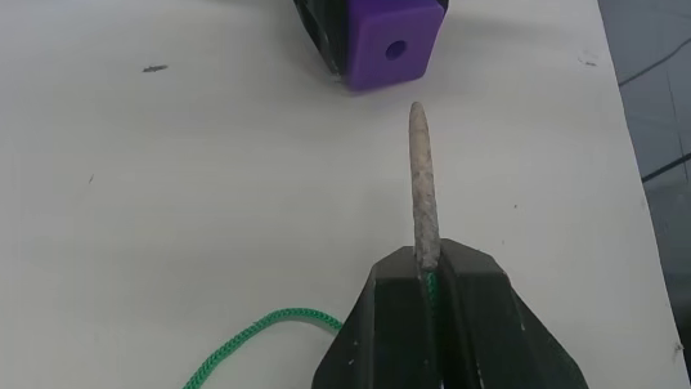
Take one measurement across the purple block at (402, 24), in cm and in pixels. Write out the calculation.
Real span ≈ 2.9 cm
Edge pixels: (349, 24), (440, 25)
Span in pixels = √((440 − 349)² + (25 − 24)²) = 91 px
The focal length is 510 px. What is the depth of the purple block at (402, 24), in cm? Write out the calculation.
Distance from the camera = focal length × real span ÷ span in pixels = 510 × 2.9 ÷ 91 = 16.3 cm
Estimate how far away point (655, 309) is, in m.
0.14
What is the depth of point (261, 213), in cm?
14.7
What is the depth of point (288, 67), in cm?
18.1
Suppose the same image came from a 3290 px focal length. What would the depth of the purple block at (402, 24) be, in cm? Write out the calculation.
Distance from the camera = focal length × real span ÷ span in pixels = 3290 × 2.9 ÷ 91 = 104.8 cm
